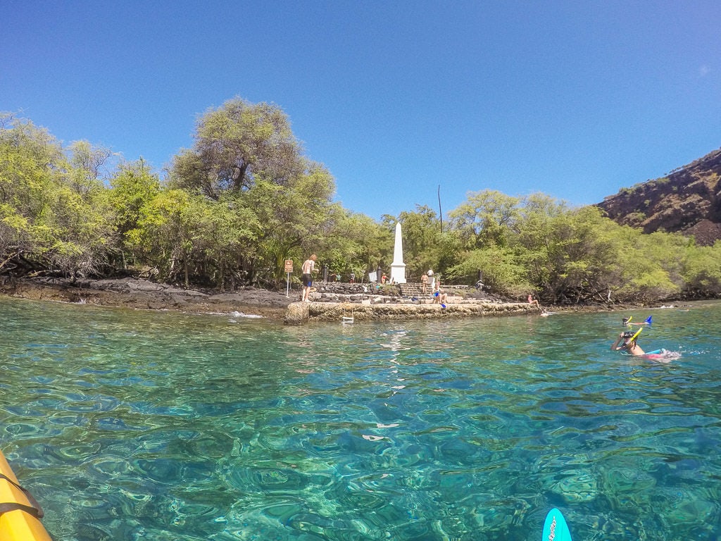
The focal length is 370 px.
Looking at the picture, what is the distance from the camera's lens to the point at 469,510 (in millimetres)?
2654

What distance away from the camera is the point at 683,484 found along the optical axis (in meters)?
2.95

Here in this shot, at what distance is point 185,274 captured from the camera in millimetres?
24328

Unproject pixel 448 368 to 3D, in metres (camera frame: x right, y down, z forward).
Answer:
(1.73, 1.92, 7.17)

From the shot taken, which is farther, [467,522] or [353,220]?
[353,220]

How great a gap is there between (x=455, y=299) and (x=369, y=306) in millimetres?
9331

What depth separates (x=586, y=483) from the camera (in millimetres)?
2971

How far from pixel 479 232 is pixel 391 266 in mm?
15061

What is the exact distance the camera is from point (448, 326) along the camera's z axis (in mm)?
15484

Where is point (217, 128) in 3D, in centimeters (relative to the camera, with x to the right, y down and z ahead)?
(-973, -968, 2505)

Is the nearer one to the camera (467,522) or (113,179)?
(467,522)

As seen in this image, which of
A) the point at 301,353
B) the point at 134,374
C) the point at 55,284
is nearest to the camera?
the point at 134,374

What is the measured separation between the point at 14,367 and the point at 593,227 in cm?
3558

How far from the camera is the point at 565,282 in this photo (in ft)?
109

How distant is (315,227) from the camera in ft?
82.5

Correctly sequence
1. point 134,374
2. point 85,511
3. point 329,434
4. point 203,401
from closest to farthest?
point 85,511
point 329,434
point 203,401
point 134,374

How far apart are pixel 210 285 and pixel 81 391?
77.9ft

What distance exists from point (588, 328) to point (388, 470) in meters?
15.4

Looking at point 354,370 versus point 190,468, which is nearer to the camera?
point 190,468

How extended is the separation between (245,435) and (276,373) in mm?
2673

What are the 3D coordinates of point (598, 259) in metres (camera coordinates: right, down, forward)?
(20.92, -0.96, 32.22)

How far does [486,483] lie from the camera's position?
2.99 m

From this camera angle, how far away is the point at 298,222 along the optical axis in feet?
80.5
